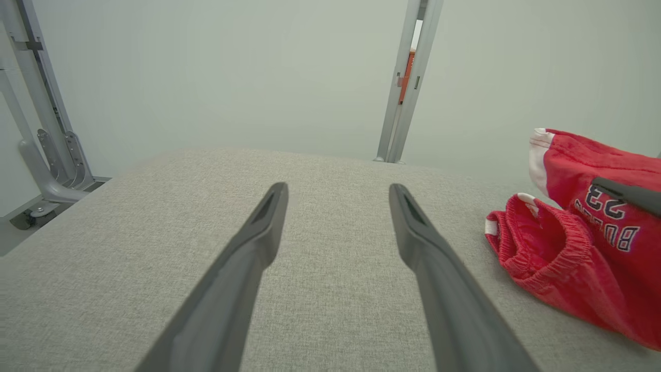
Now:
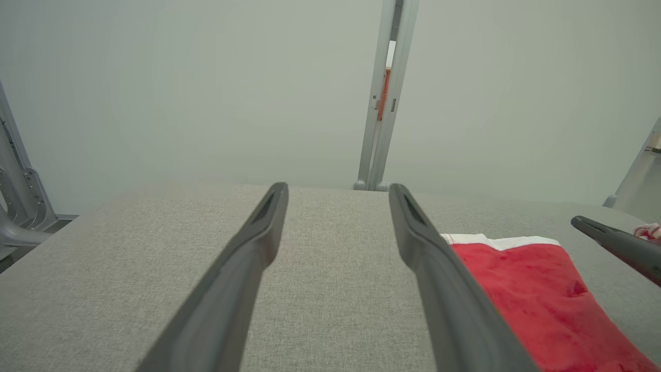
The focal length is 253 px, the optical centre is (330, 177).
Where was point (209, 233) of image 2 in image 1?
[245, 186]
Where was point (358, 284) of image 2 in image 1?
[378, 234]
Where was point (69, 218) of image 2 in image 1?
[103, 180]
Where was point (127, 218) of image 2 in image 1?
[171, 171]
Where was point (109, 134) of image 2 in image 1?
[144, 102]
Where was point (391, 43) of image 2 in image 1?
[418, 23]
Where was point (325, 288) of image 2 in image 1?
[348, 234]
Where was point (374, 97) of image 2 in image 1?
[397, 74]
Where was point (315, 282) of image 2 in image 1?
[340, 230]
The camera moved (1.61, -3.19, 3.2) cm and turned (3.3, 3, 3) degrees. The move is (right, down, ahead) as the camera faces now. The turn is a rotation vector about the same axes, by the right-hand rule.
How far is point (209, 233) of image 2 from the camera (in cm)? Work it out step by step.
In image 1: (245, 186)
Lens distortion: small
Without the rotation = (245, 186) rotated by (-3.3, -3, -3) degrees = (231, 206)
Parallax in y = 206 − 233 = -27 px
Pixels from centre = 206 − 177 = 29 px
Depth = (focal length × move down − pixels from centre × move ahead) / parallax = (253 × (-3.19) − 29 × 3.2) / (-27) = (-807.07 − 92.8) / (-27) = -899.87 / (-27) = 33.3 cm
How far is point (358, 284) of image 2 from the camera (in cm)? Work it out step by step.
In image 1: (378, 234)
Lens distortion: small
Without the rotation = (378, 234) rotated by (-3.3, -3, -3) degrees = (368, 247)
Parallax in y = 247 − 284 = -37 px
Pixels from centre = 247 − 177 = 70 px
Depth = (focal length × move down − pixels from centre × move ahead) / parallax = (253 × (-3.19) − 70 × 3.2) / (-37) = (-807.07 − 224) / (-37) = -1031.07 / (-37) = 27.9 cm
